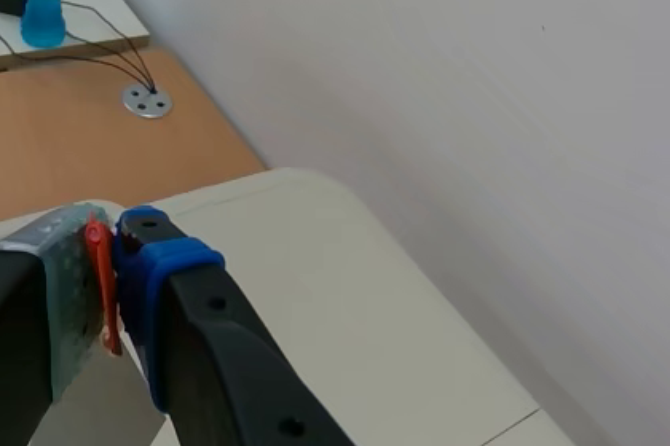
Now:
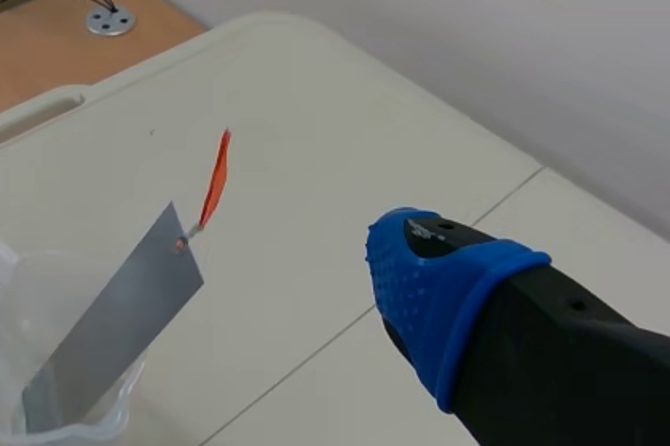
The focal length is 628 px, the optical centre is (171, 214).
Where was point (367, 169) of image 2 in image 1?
[372, 370]
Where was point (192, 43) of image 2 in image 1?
[230, 187]
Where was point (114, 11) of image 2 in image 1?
[152, 93]
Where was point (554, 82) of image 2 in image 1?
[562, 305]
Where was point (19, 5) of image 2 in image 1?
[63, 63]
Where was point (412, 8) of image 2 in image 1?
[443, 190]
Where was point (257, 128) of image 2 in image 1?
[275, 298]
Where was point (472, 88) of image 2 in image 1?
[483, 281]
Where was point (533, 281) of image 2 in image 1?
on the gripper
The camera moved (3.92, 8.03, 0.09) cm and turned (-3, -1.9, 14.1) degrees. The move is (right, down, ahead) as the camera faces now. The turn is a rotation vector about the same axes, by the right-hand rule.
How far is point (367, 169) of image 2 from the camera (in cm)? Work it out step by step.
Same point in image 1: (372, 370)
Lens distortion: small
With the camera's turn undone = (372, 370) rotated by (3, 1.9, -14.1) degrees = (421, 281)
Shift in y = 281 - 169 = 112 px
Pixels from centre = 281 - 214 = 67 px
Depth = (focal length * move down - pixels from centre * move ahead) / shift = (628 * 8.03 - 67 * 0.09) / 112 = (5042.84 - 6.03) / 112 = 5036.81 / 112 = 45.0 cm
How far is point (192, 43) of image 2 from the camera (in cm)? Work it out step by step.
Same point in image 1: (230, 187)
Lens distortion: small
With the camera's turn undone = (230, 187) rotated by (3, 1.9, -14.1) degrees = (239, 138)
Shift in y = 138 - 43 = 95 px
Pixels from centre = 138 - 214 = -76 px
Depth = (focal length * move down - pixels from centre * move ahead) / shift = (628 * 8.03 - (-76) * 0.09) / 95 = (5042.84 - (-6.84)) / 95 = 5049.68 / 95 = 53.2 cm
